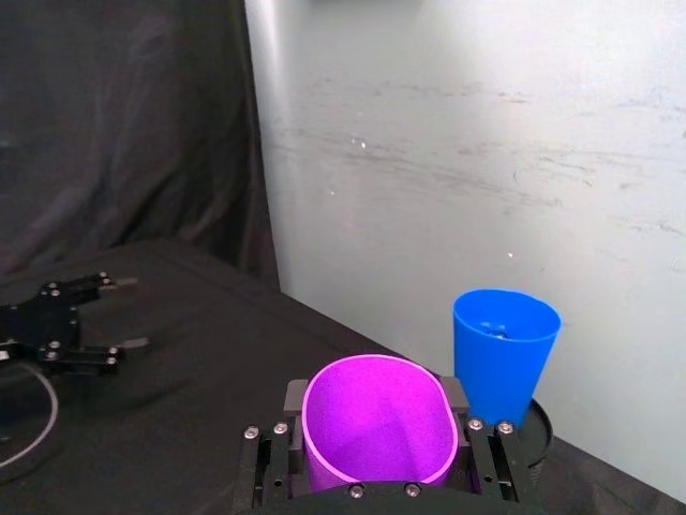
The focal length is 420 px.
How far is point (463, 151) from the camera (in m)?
0.697
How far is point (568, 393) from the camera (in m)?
0.700
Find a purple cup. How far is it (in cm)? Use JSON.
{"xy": [375, 422], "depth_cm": 16.8}
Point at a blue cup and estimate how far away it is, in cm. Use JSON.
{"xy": [504, 346], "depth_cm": 23.3}
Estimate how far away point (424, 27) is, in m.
0.679
